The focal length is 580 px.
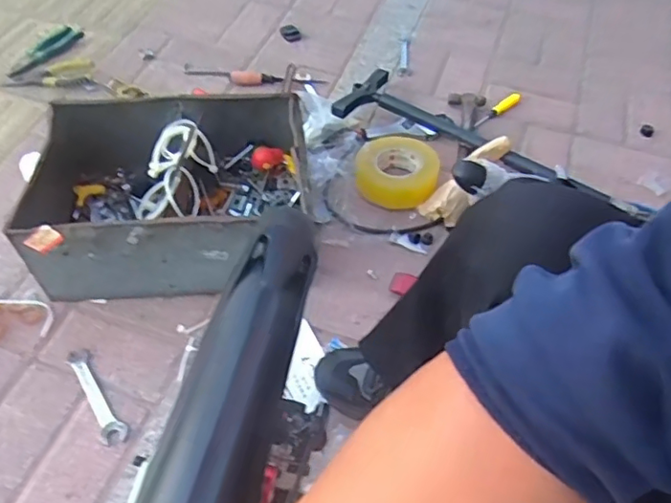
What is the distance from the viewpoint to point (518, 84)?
126.2 centimetres

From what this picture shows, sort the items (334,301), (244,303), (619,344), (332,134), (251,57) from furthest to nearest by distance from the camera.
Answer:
(251,57) → (332,134) → (334,301) → (244,303) → (619,344)

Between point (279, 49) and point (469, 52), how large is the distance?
1.423 feet

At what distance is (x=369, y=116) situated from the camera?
1138 mm

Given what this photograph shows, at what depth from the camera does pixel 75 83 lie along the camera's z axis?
1.18 metres

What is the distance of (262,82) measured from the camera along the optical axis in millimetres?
1224

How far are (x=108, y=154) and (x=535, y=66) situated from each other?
0.87m

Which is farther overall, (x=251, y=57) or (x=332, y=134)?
(x=251, y=57)

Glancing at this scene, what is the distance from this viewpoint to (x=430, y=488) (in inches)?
9.49

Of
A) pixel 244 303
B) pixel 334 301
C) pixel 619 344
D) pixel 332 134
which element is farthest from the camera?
pixel 332 134

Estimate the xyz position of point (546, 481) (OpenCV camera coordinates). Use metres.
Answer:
(0.085, 0.093, 0.236)

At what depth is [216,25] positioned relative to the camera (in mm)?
1354

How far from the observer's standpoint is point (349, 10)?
1443 mm

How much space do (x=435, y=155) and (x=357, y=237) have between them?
0.22 m

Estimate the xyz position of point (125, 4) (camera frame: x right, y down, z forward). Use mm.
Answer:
(-494, -584, 1378)

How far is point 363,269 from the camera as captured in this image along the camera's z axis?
3.132 ft

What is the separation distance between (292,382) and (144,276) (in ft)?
0.88

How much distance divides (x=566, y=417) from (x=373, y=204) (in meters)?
0.81

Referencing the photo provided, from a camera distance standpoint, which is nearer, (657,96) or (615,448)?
(615,448)

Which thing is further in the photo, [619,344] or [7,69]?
[7,69]

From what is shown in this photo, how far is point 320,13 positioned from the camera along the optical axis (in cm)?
142.4

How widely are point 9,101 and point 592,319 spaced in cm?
122.5

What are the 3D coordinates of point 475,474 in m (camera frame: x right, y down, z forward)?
(0.057, 0.091, 0.238)
